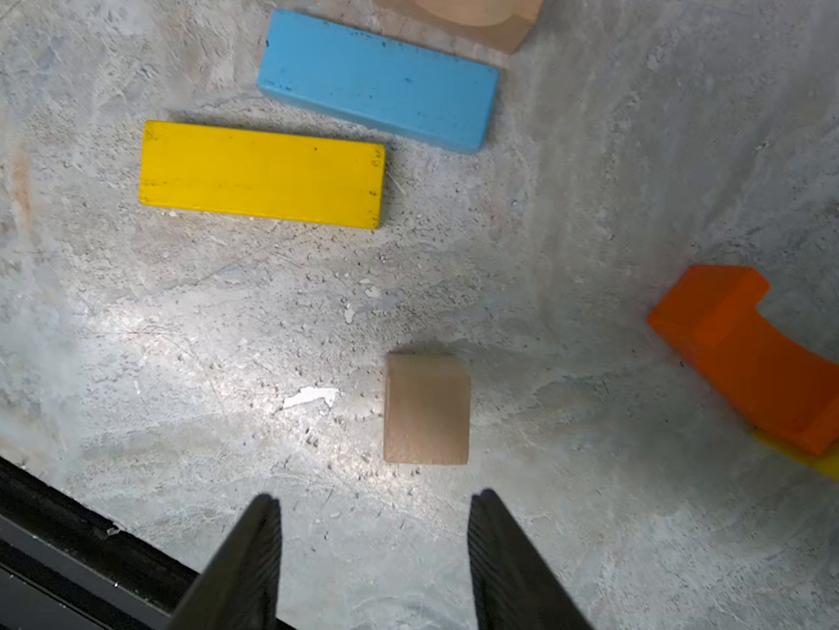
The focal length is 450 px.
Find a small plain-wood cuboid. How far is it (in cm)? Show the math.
Location: (426, 409)
Opposite edges: (384, 407), (470, 409)
Span in the image = √((470 - 384)² + (409 - 407)²) = 86 px
Actual span ≈ 3.0 cm
Depth = focal length × actual span / span in the image = 450 × 3.0 / 86 = 15.7 cm
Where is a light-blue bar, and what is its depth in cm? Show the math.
Location: (379, 79)
Opposite edges: (263, 50), (491, 114)
Span in the image = √((491 - 263)² + (114 - 50)²) = 237 px
Actual span ≈ 8.8 cm
Depth = focal length × actual span / span in the image = 450 × 8.8 / 237 = 16.7 cm
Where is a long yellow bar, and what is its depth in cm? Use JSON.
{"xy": [261, 173], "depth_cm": 16.9}
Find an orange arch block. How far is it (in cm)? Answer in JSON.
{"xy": [758, 357], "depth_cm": 16.3}
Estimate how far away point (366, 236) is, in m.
0.183
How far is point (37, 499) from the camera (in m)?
0.191
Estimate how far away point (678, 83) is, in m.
0.180
